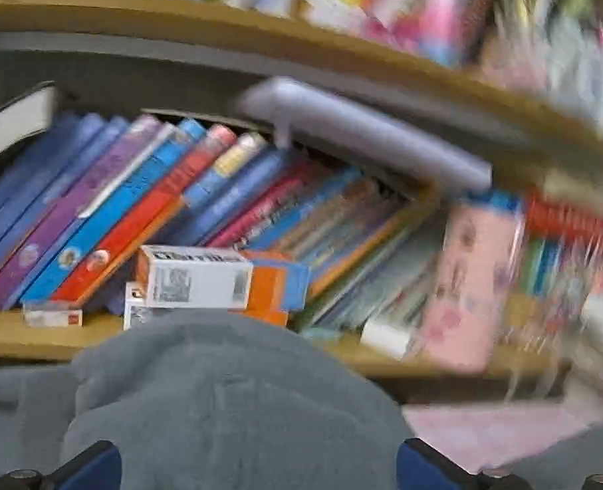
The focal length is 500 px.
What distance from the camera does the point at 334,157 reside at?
478 millimetres

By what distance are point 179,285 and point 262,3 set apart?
0.258m

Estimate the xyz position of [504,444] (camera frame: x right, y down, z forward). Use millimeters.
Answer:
(199, 183, 421)

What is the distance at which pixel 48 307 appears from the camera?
1.332ft

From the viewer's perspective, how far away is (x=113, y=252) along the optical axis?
437 mm

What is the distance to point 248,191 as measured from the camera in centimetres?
46.8

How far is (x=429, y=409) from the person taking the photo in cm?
46.4

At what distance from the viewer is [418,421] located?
1.432 ft

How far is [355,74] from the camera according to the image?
48.9 cm

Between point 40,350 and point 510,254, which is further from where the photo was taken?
point 510,254

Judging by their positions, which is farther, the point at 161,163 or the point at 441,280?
the point at 441,280

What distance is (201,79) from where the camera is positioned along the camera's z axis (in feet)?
1.579

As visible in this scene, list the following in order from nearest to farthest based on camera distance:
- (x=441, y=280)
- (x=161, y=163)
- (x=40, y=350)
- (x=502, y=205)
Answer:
(x=40, y=350), (x=161, y=163), (x=441, y=280), (x=502, y=205)

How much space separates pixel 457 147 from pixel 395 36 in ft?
0.649

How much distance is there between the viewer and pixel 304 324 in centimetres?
49.3

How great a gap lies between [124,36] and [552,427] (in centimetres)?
59.7

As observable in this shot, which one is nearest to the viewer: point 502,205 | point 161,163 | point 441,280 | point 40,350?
point 40,350

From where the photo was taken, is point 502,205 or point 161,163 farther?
point 502,205

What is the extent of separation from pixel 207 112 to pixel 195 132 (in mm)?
52

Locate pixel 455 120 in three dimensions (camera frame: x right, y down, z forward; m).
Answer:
(0.183, -0.152, 0.562)

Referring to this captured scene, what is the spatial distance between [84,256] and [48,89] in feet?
0.525

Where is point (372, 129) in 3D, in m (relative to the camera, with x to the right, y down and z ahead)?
(0.056, -0.091, 0.380)

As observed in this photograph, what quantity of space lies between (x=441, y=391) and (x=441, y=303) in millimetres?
102
